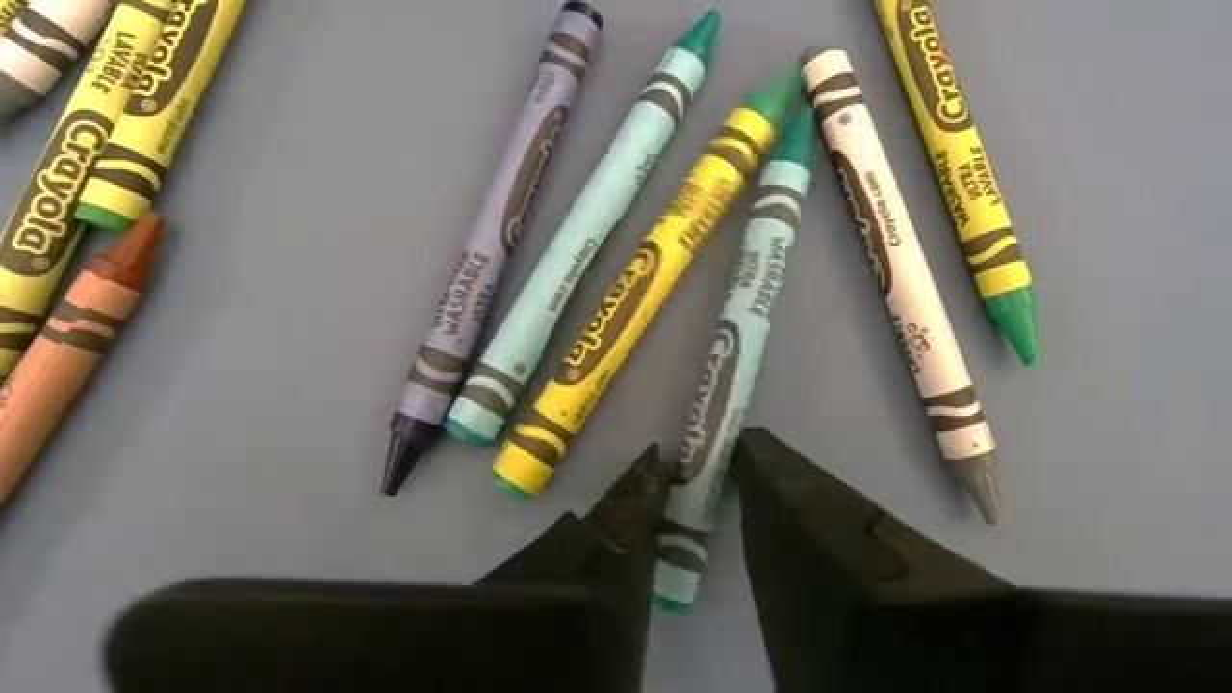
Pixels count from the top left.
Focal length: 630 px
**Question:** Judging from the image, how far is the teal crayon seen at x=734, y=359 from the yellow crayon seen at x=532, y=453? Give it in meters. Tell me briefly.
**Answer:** I get 0.037 m.

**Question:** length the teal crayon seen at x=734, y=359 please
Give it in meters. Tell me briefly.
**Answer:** It comes to about 0.092 m.

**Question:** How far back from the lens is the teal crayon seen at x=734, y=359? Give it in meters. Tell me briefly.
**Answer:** It's roughly 0.104 m from the lens.

